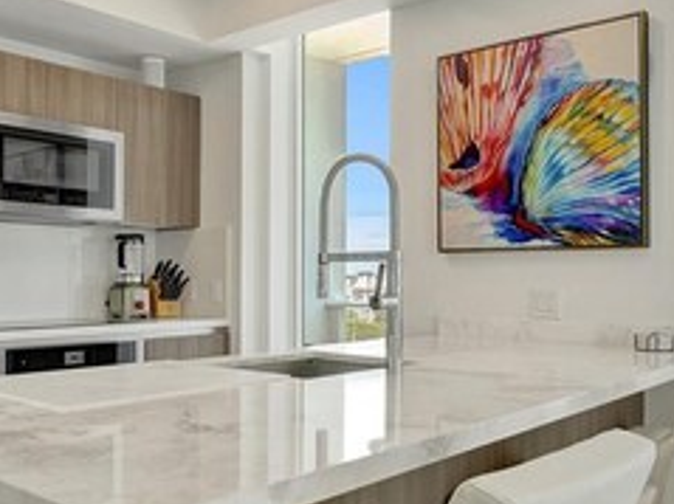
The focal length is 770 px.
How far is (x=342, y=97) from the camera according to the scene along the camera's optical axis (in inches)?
174

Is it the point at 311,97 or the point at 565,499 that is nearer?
the point at 565,499

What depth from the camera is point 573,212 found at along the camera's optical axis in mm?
2813

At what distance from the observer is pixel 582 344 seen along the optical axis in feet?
9.15

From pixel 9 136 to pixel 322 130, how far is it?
1.77 metres

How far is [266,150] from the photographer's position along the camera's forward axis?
4.28 metres

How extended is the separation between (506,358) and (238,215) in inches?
89.6

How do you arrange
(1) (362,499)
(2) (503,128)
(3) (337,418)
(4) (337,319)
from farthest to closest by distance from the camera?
(4) (337,319) → (2) (503,128) → (1) (362,499) → (3) (337,418)

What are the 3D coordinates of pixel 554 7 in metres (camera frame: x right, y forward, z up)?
(0.79, 2.94, 0.91)

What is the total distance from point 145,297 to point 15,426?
3018 mm

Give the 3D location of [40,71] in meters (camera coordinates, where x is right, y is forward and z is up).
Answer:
(-1.38, 3.51, 0.83)

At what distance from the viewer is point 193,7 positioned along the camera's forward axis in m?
3.96

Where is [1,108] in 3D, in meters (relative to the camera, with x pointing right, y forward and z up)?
(-1.50, 3.36, 0.64)

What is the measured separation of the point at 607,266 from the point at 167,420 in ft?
6.58

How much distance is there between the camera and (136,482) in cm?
85

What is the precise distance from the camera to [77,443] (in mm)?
1045

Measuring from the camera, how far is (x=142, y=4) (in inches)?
146

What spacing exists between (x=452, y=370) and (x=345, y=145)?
259 centimetres

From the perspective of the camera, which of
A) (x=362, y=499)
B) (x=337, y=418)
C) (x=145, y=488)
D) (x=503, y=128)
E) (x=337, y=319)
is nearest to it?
(x=145, y=488)

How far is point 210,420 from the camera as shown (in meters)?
1.22

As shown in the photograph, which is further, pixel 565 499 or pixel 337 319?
pixel 337 319

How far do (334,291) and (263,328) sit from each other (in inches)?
18.2

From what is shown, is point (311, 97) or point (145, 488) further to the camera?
point (311, 97)
